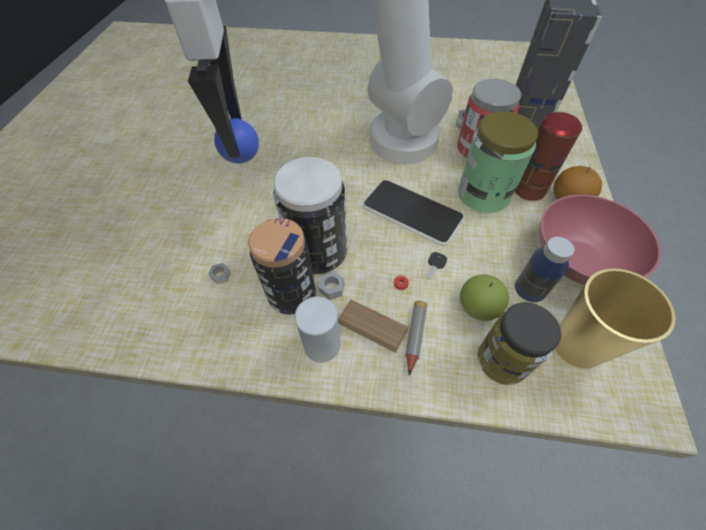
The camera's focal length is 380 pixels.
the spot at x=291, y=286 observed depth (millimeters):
456
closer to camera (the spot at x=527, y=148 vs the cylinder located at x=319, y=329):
cylinder located at x=319, y=329
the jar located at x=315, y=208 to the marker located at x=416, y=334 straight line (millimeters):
199
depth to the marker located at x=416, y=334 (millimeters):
480
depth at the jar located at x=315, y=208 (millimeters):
441
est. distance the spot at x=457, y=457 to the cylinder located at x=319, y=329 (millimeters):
1037
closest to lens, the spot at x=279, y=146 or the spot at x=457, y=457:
spot at x=279, y=146
